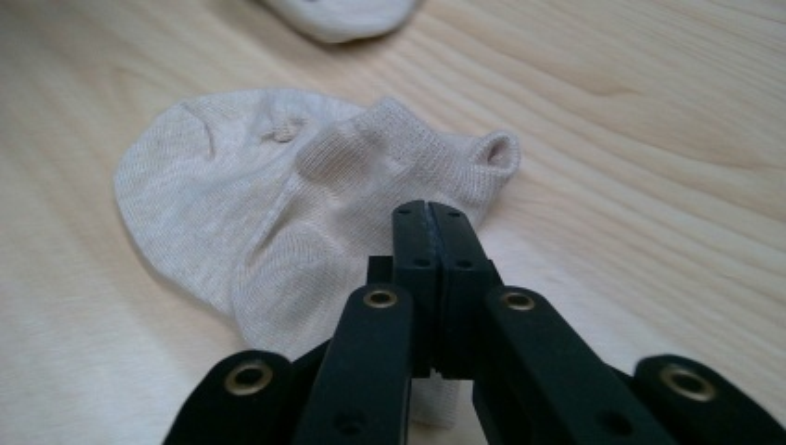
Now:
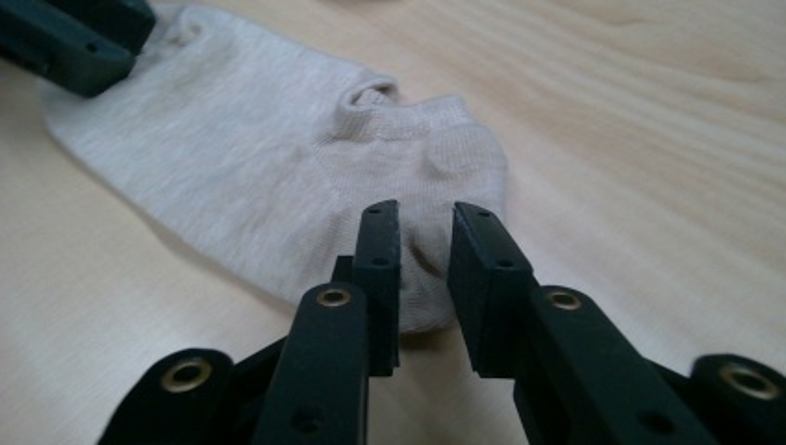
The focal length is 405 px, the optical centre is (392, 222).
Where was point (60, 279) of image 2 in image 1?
out of view
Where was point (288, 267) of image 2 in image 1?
hidden
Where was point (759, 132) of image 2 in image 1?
[754, 232]
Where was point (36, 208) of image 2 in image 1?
out of view
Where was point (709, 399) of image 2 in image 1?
on the gripper
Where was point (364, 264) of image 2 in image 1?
on the gripper
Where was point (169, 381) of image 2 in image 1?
on the gripper
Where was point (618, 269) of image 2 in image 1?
hidden
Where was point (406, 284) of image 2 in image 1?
hidden
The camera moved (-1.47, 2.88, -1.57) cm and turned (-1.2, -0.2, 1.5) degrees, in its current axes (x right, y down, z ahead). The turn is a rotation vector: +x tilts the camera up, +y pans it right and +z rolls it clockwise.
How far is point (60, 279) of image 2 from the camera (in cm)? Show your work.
Same point in image 1: out of view, so can't triangulate
Depth ≈ 11.2 cm
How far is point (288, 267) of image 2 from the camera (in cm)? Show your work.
Same point in image 1: hidden, so can't triangulate
Depth ≈ 9.7 cm
